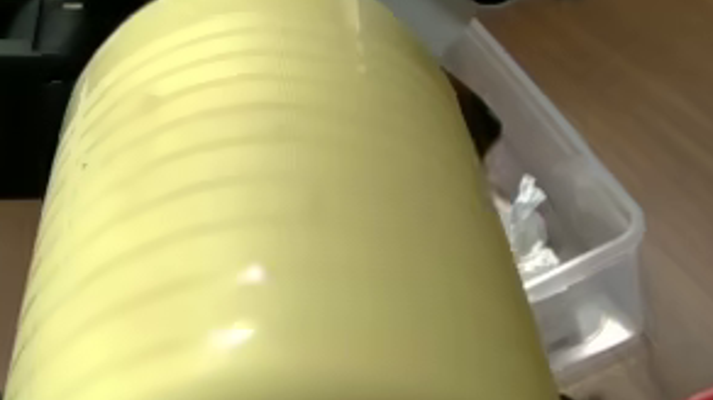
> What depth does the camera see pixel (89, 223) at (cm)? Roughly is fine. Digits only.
9
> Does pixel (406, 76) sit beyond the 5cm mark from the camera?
yes
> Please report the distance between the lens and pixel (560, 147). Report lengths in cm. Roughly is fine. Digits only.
49
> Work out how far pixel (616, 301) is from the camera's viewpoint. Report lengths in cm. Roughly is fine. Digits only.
45
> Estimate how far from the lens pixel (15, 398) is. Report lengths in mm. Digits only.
78
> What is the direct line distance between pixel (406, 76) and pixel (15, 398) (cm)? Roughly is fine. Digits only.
6
